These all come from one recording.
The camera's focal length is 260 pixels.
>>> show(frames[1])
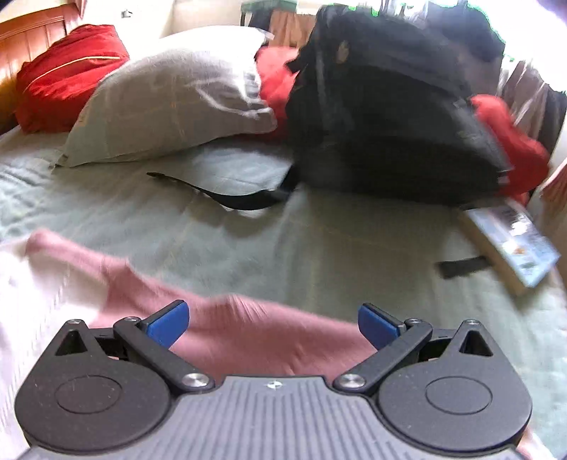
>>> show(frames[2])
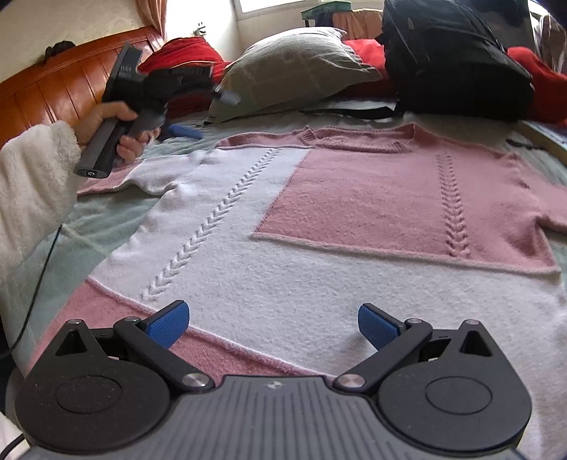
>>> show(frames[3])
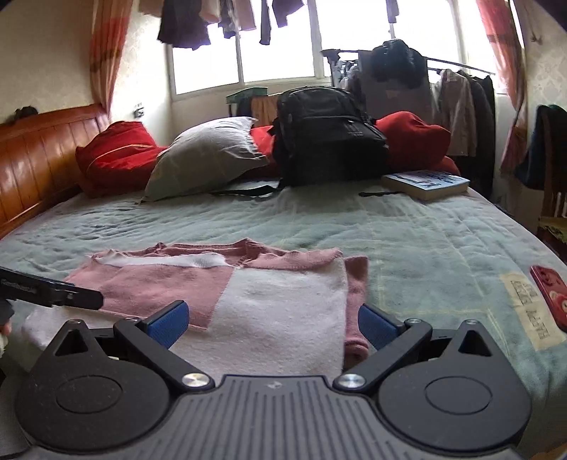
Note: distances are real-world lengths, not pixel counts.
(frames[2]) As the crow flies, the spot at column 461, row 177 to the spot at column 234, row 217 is 0.258 m.
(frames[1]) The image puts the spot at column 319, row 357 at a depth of 0.176 m.
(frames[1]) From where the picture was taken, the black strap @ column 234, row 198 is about 0.331 m away.
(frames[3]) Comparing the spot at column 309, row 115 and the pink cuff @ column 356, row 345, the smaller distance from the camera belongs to the pink cuff @ column 356, row 345.
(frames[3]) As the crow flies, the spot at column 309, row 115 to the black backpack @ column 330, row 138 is 0.119 m.
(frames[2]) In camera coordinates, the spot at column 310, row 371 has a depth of 0.134 m.
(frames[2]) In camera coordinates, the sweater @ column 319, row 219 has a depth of 0.228 m.
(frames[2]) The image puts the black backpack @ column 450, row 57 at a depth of 0.312 m.
